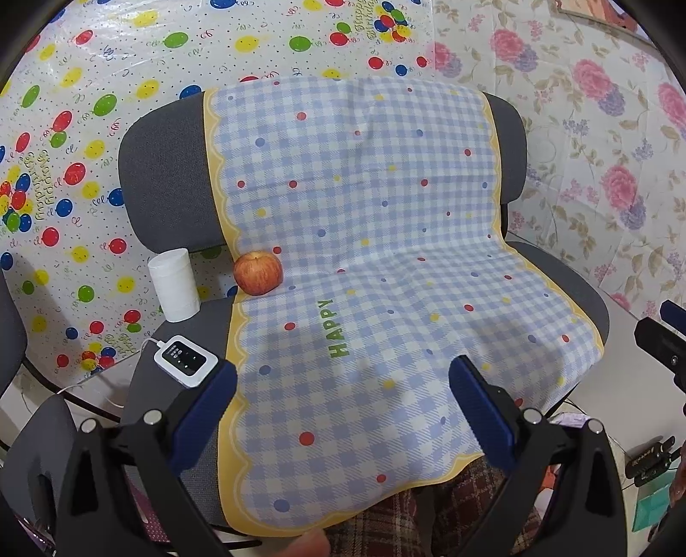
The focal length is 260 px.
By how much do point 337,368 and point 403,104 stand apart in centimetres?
45.3

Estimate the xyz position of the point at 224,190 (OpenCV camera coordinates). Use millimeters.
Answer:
(-185, -156, 367)

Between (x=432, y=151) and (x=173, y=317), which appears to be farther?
(x=432, y=151)

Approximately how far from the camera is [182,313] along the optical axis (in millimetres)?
374

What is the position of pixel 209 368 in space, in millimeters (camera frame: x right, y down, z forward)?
(-165, 98, 290)

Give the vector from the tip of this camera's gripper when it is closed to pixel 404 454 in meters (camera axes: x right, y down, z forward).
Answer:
(0.060, 0.124, 0.082)

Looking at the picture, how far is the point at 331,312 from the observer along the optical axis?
14.62 inches

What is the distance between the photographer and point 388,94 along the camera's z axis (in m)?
0.374

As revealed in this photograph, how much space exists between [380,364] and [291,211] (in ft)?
0.908

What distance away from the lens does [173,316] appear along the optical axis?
36.9 cm

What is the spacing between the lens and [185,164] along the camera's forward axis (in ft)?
1.086

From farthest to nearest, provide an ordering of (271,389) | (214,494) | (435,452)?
(271,389) → (435,452) → (214,494)

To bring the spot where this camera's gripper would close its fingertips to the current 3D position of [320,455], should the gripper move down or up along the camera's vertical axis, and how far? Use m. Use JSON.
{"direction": "down", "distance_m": 0.124}

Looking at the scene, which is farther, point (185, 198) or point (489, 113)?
point (489, 113)

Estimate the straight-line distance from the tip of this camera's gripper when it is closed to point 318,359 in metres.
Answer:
0.189

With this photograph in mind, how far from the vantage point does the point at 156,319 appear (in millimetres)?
543

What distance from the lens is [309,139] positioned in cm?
36.4

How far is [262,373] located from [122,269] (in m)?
0.437

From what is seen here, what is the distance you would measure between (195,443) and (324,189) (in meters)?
0.399

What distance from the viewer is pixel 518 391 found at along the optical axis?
0.822 feet

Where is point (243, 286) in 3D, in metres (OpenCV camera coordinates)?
(-0.159, -0.004, 0.408)

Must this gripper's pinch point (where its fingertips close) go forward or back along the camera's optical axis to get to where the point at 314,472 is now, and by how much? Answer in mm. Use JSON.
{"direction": "forward", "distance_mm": 73}

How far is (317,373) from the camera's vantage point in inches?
11.55

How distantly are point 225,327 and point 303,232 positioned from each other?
0.204m

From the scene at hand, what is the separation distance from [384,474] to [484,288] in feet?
1.081

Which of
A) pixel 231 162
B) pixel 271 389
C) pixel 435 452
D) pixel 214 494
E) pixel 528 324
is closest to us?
pixel 214 494

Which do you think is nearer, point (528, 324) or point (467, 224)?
point (528, 324)
